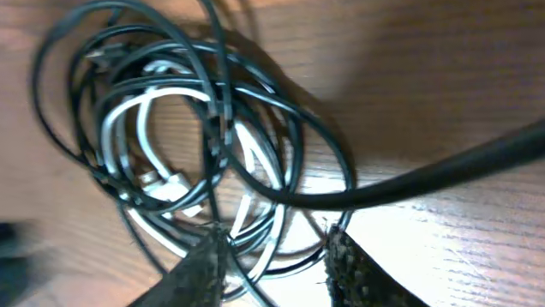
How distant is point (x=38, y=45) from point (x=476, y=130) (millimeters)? 264 mm
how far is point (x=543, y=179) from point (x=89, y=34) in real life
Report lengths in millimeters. 235 mm
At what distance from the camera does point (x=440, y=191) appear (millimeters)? 109 mm
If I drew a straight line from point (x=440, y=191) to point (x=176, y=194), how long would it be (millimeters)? 132 mm
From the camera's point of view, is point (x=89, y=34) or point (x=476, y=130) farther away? Point (x=89, y=34)
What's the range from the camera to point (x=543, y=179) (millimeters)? 96 mm
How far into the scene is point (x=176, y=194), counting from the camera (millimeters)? 160 mm
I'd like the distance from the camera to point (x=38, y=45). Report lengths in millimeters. 192 mm
